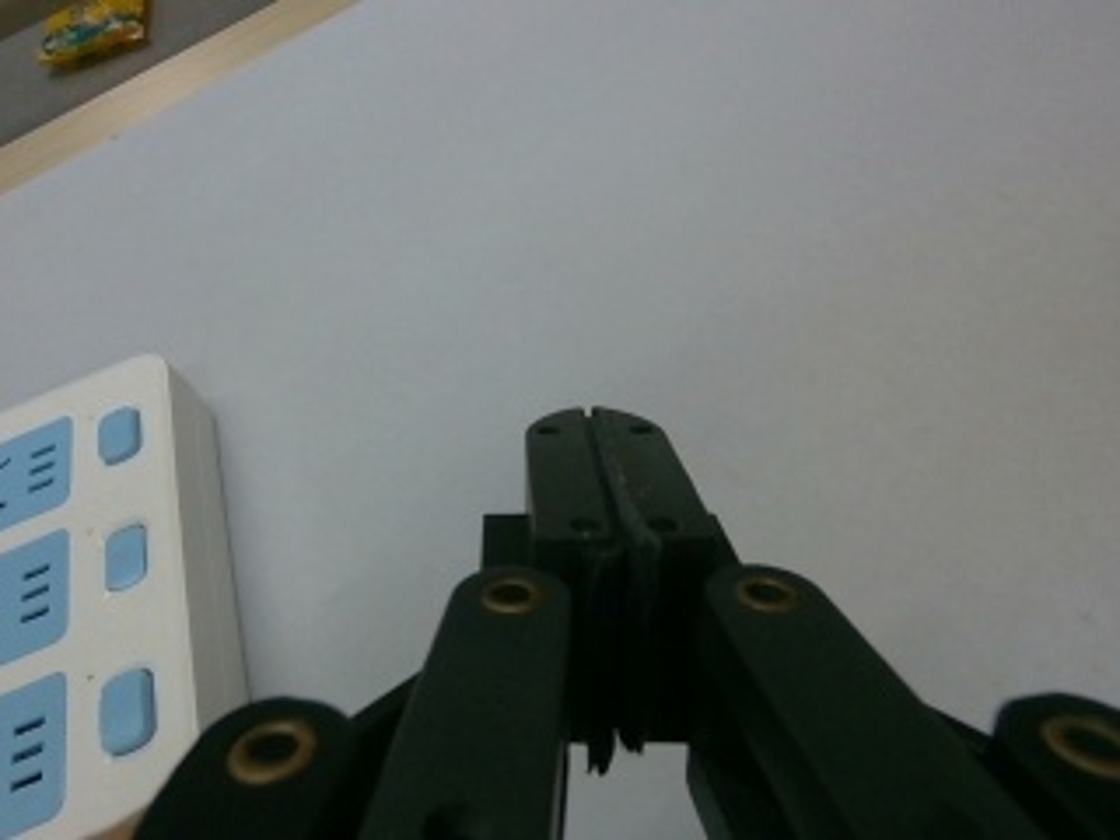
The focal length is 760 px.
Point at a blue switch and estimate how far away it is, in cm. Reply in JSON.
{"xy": [127, 705], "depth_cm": 17.2}
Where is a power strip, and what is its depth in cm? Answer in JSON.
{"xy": [89, 673], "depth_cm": 17.9}
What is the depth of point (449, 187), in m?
0.300
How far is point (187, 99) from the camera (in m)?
0.383
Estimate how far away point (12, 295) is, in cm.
31.9
